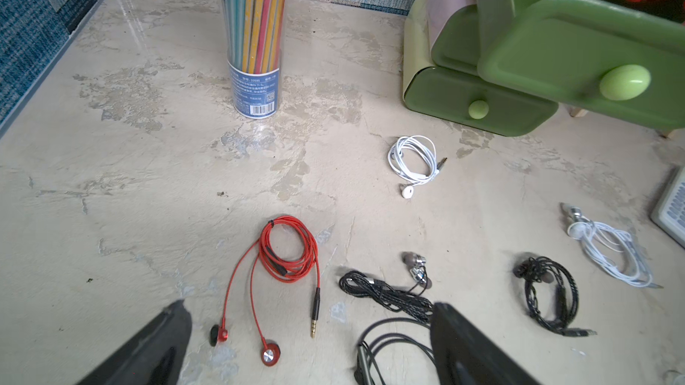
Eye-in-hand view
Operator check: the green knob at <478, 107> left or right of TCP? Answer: right
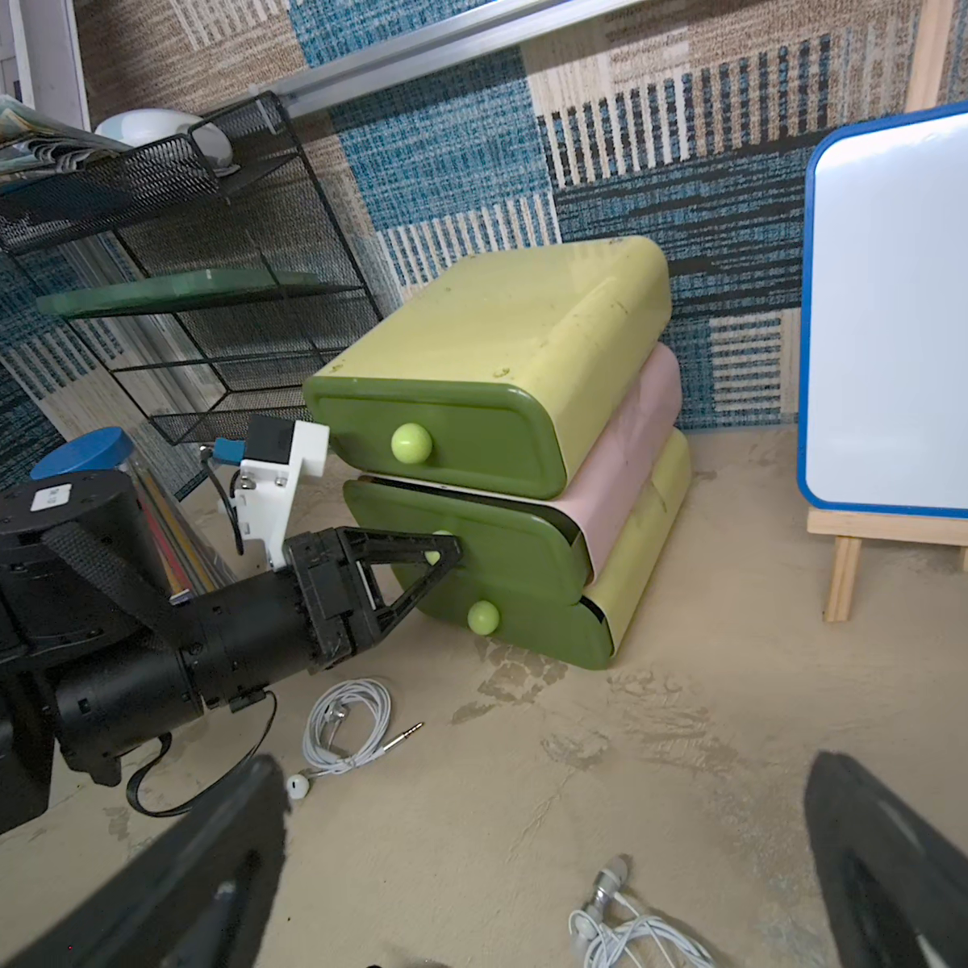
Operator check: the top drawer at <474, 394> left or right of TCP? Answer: left
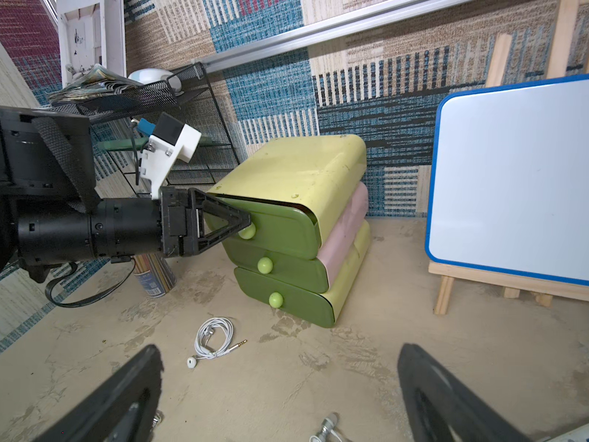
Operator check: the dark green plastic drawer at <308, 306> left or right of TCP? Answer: right
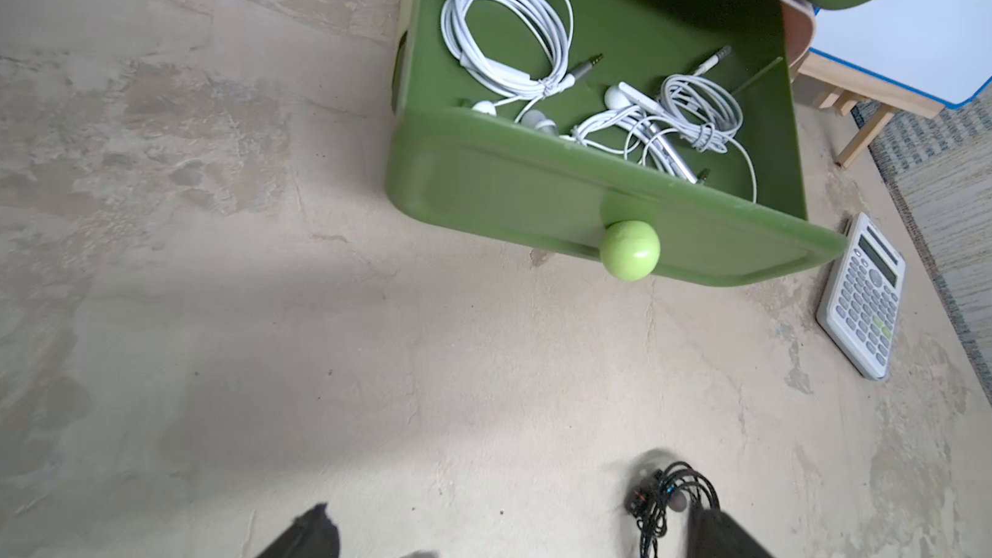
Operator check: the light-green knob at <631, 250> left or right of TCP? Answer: right
